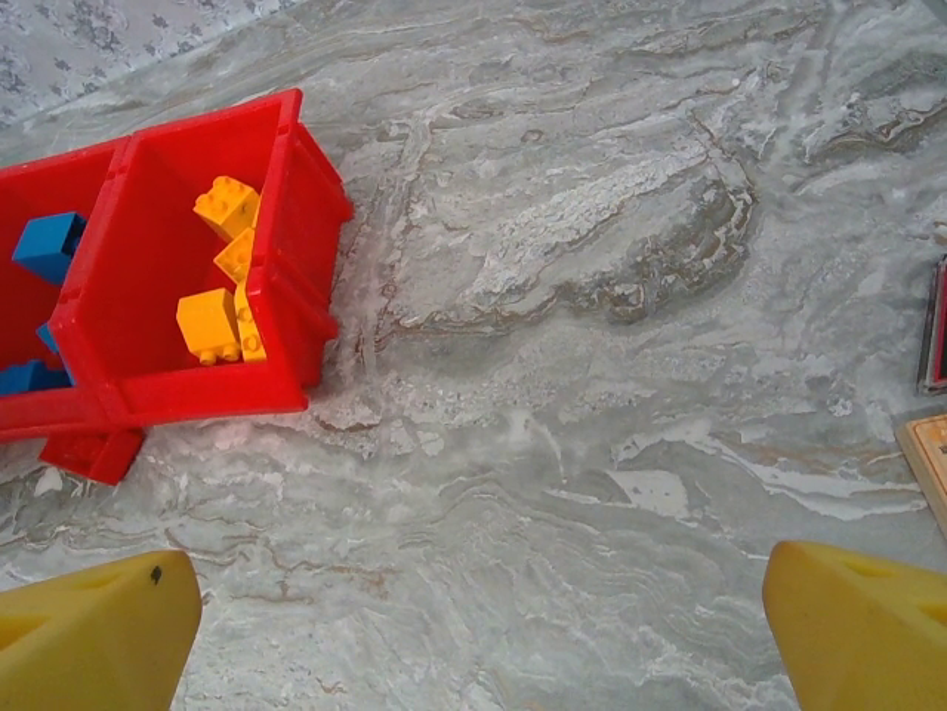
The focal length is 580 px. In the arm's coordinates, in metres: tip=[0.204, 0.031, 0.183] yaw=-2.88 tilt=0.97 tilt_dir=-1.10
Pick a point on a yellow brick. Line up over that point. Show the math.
Yellow brick: at (228, 206)
Where the gripper would land: (603, 628)
Error right in the image ≈ -0.198 m
Error up in the image ≈ 0.241 m
Image right, in the arm's axes = (cos(yaw), sin(yaw)) = (cos(-2.88), sin(-2.88)) = (-0.966, -0.259)
Image up, in the arm's axes = (-sin(yaw), cos(yaw)) = (0.259, -0.966)
Move = error right * image right + error up * image up = -0.198 * (-0.966, -0.259) + 0.241 * (0.259, -0.966) = (0.254, -0.182) m
Target = tip + move = (0.204, 0.031) + (0.254, -0.182) = (0.458, -0.151) m
Distance to move = sqrt(0.254^2 + (-0.182)^2) = 0.312 m
Lined up before the move (within 0.02 m)? 0.312 >= 0.02, so no
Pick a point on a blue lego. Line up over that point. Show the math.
Blue lego: at (51, 237)
Where the gripper would land: (603, 628)
Error right in the image ≈ -0.307 m
Error up in the image ≈ 0.225 m
Image right, in the arm's axes = (cos(yaw), sin(yaw)) = (cos(-2.88), sin(-2.88)) = (-0.966, -0.259)
Image up, in the arm's axes = (-sin(yaw), cos(yaw)) = (0.259, -0.966)
Move = error right * image right + error up * image up = -0.307 * (-0.966, -0.259) + 0.225 * (0.259, -0.966) = (0.355, -0.138) m
Target = tip + move = (0.204, 0.031) + (0.355, -0.138) = (0.559, -0.107) m
Distance to move = sqrt(0.355^2 + (-0.138)^2) = 0.381 m
Lined up before the move (within 0.02 m)? 0.381 >= 0.02, so no
